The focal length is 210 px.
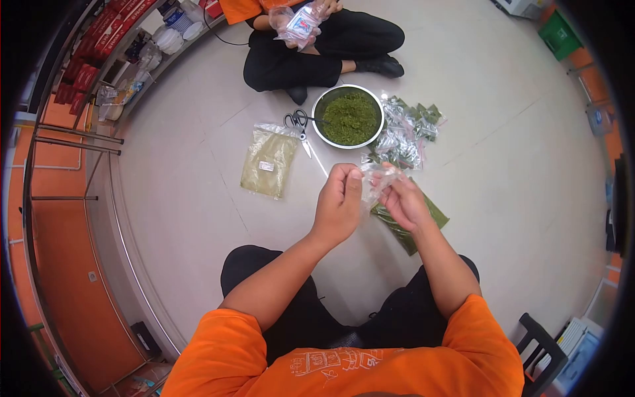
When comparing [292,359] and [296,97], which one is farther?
[296,97]

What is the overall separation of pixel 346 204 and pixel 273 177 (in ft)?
1.50

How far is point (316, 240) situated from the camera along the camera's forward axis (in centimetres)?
29.9

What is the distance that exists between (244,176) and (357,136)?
430mm

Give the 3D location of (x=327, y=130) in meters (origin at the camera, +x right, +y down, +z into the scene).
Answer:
(0.034, -0.255, 0.660)

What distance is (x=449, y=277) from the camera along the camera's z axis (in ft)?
1.06

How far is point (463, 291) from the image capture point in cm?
29.9

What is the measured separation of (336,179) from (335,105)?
17.51 inches

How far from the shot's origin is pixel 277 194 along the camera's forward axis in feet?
2.23

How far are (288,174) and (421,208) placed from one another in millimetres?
470

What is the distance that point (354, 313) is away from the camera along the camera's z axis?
2.201 feet

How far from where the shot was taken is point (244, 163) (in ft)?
2.39

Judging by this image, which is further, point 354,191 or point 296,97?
point 296,97

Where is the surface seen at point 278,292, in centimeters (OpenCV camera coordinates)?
(-6.1, 13.5, 29.6)

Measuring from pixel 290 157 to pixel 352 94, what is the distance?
1.030 ft

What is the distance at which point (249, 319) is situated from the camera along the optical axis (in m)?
0.28

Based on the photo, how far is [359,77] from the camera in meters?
0.66

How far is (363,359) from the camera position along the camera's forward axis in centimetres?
25.3

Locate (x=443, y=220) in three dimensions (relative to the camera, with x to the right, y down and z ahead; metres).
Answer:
(0.421, 0.051, 0.587)

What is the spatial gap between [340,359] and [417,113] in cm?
74.6
